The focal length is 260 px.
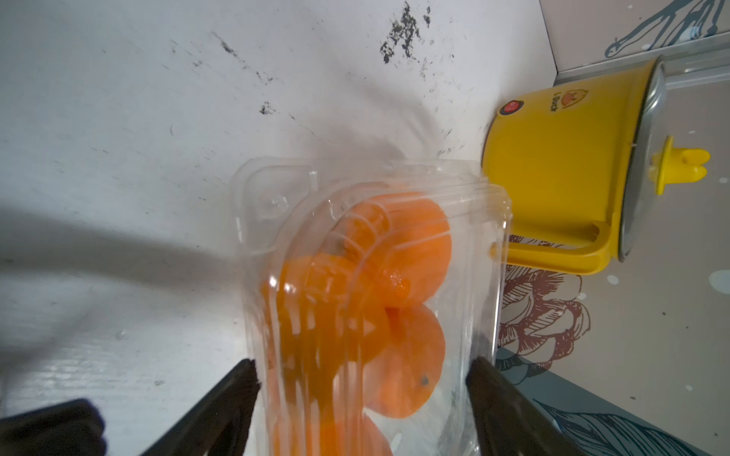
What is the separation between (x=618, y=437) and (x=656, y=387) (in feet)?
0.205

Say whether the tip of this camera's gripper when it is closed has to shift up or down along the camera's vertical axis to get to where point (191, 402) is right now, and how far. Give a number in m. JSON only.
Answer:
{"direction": "down", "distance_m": 0.037}

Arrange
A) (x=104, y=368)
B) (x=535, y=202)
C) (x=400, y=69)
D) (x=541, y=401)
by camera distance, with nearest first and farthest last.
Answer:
(x=104, y=368) → (x=400, y=69) → (x=535, y=202) → (x=541, y=401)

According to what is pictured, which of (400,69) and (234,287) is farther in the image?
(400,69)

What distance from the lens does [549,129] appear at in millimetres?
235

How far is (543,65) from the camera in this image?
1.196 ft

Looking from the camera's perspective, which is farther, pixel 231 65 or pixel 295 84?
pixel 295 84

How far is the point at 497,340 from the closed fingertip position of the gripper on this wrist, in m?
0.370

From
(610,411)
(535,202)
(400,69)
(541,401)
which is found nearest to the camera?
(400,69)

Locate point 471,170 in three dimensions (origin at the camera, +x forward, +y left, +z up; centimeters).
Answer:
(28.0, -11.8, 5.5)

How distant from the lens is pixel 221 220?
132 millimetres

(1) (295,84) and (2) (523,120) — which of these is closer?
(1) (295,84)

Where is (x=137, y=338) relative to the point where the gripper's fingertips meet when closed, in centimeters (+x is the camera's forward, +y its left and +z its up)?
(2.2, 10.4, 0.2)

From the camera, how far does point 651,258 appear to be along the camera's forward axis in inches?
11.78

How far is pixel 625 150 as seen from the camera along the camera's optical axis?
19.1 cm

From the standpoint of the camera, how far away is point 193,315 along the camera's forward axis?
0.130 meters

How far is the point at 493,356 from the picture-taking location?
367 millimetres

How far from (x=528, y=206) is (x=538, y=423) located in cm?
23.6

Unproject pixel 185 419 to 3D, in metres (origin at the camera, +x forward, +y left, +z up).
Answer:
(0.066, 0.046, -0.047)

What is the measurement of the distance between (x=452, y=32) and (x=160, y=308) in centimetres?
28.4

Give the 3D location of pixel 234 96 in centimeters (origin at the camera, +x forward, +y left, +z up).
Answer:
(12.7, 6.4, 6.0)

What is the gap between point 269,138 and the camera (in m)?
0.141

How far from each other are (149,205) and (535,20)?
1.483 ft

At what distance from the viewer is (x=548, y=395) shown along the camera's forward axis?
32.1 centimetres

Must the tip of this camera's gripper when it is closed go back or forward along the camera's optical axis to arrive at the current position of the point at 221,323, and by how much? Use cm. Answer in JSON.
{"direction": "forward", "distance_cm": 4.4}

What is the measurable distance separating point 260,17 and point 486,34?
0.239 meters

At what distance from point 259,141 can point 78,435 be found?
0.119 metres
